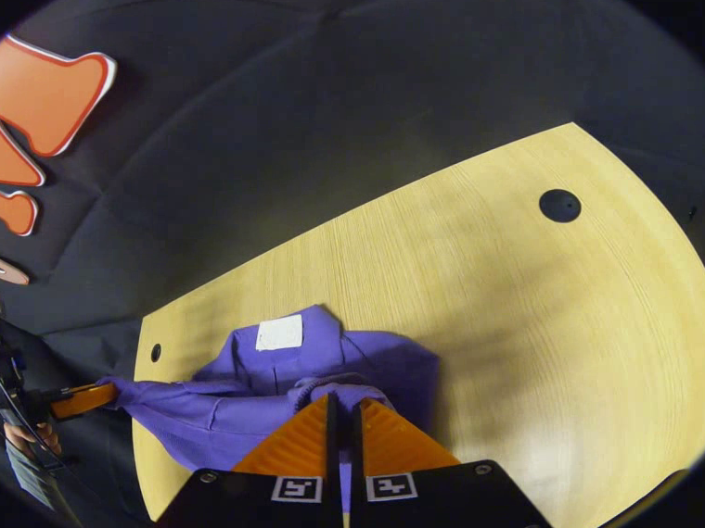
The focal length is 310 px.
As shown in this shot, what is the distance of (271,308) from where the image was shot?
0.45 m

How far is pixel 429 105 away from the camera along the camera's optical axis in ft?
0.92

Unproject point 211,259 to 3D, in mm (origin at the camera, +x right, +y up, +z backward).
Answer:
(-244, 9, -483)

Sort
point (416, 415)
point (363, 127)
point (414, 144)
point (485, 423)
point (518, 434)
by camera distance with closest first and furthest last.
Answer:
point (518, 434)
point (485, 423)
point (416, 415)
point (363, 127)
point (414, 144)

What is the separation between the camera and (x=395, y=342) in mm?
315

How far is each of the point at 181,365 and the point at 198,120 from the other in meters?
0.51

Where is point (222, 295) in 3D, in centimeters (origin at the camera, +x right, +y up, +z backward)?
(-24.5, -6.8, -52.7)

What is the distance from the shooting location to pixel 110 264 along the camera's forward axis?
397 mm

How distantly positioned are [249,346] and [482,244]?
36.1 cm

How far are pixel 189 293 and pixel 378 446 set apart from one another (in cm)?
61.4

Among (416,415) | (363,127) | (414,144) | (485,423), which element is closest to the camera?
(485,423)

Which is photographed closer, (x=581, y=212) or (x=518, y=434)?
(x=518, y=434)

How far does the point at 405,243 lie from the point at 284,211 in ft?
0.58

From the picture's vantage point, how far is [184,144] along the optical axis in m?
0.25

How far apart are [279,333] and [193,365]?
0.23 metres

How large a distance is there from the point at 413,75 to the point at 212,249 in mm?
408

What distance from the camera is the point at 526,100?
284mm

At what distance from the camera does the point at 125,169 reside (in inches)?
9.56

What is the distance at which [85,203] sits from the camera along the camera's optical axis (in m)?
0.26

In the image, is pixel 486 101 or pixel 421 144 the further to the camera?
pixel 421 144

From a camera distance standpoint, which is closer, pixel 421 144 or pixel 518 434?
pixel 518 434

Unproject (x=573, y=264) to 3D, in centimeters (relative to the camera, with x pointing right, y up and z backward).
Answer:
(24.5, 0.1, -26.6)

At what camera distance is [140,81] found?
157 mm
